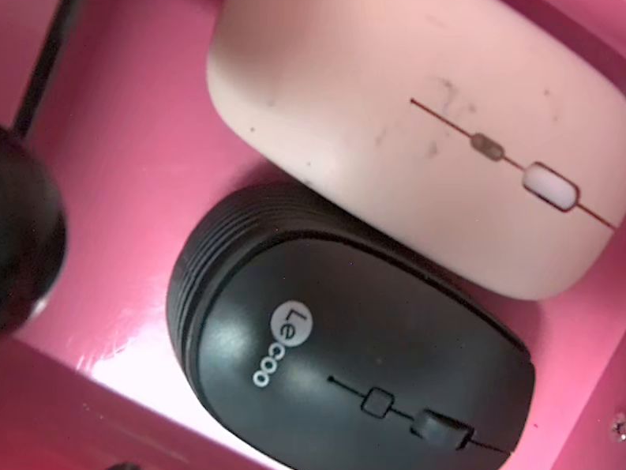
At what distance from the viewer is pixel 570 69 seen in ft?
0.371

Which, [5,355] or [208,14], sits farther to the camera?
[5,355]

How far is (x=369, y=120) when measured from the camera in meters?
0.120

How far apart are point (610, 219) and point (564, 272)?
0.64 inches

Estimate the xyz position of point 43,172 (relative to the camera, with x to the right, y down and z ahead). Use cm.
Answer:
(-3.7, -0.9, 7.8)

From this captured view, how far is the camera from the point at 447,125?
117 millimetres

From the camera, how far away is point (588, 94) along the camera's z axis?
114 mm

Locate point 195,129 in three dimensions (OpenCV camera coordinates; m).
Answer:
(-0.032, -0.028, 0.154)

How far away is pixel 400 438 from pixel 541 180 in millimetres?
69

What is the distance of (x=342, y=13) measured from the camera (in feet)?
0.390

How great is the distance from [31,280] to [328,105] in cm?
6.9

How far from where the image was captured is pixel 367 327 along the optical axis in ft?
0.427

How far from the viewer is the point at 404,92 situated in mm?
118

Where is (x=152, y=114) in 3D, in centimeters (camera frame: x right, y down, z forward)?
(-4.4, -3.2, 15.5)

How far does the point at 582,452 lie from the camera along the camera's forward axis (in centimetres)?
14.7

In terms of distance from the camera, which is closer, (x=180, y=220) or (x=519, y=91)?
(x=519, y=91)

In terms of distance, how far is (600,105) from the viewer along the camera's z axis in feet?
0.378

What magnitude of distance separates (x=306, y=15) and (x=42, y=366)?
12.6cm

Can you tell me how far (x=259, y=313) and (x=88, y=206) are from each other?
6.7 cm

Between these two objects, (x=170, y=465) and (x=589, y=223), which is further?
(x=170, y=465)

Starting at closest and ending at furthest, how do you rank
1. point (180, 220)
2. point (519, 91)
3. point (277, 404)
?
point (519, 91)
point (277, 404)
point (180, 220)

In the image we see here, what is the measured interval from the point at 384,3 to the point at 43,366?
140 millimetres

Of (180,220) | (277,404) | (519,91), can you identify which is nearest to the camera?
(519,91)
